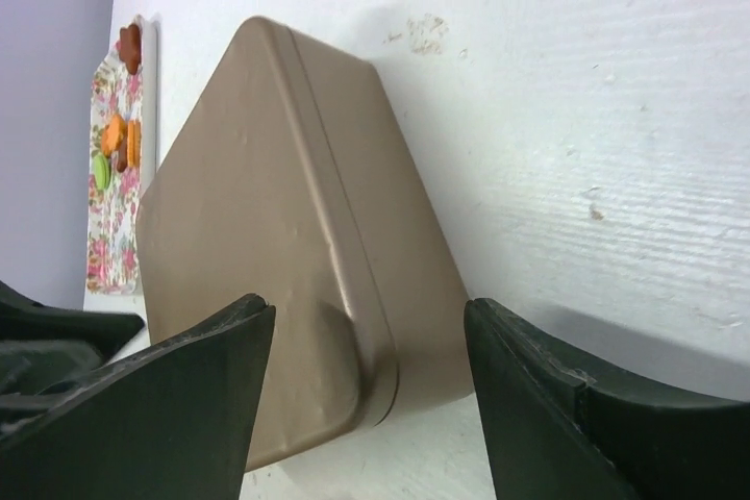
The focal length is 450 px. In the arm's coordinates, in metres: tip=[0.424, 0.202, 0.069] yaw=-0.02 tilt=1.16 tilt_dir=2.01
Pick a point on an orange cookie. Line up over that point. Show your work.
Orange cookie: at (131, 124)
Spot straight below the gripper: (366, 304)
Error right in the picture ≈ -0.385 m
Error up in the picture ≈ 0.174 m
Picture right, in the arm's axes = (cos(yaw), sin(yaw)) = (cos(-0.02), sin(-0.02)) = (1.000, -0.020)
Picture up, in the arm's axes = (-sin(yaw), cos(yaw)) = (0.020, 1.000)
Move = error right × picture right + error up × picture up = -0.385 × (1.000, -0.020) + 0.174 × (0.020, 1.000) = (-0.382, 0.182) m
Target = tip + move = (0.424, 0.202) + (-0.382, 0.182) = (0.042, 0.384) m
Length of the move = √((-0.382)² + 0.182²) = 0.423 m
Lined up before the move (within 0.02 m)? 0.423 ≥ 0.02, so no
